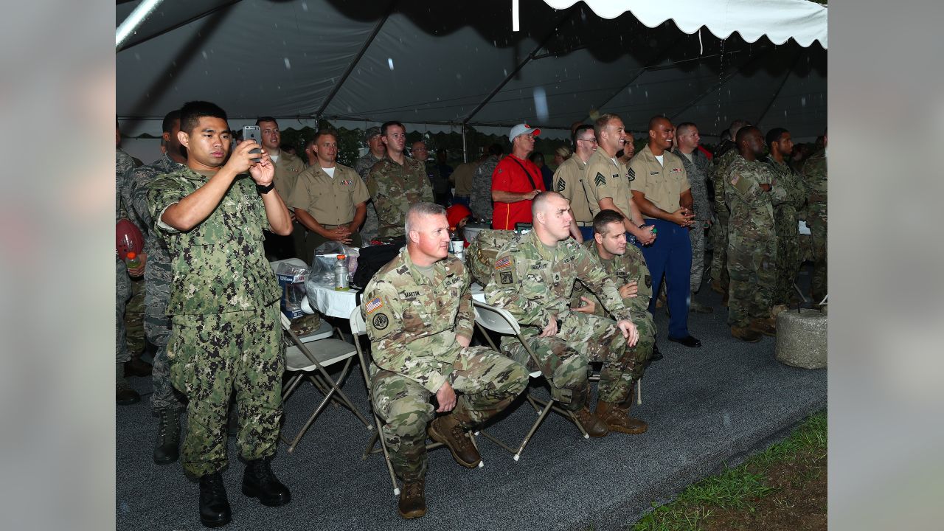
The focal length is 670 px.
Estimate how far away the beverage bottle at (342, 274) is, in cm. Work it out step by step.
Edge pixels: (341, 253), (342, 291)
Physical size ≈ 22.0 cm
Apparent size = √((342 − 341)² + (291 − 253)²) = 38 px
Distance = focal length × physical size / apparent size = 670 × 22.0 / 38 = 387.9 cm
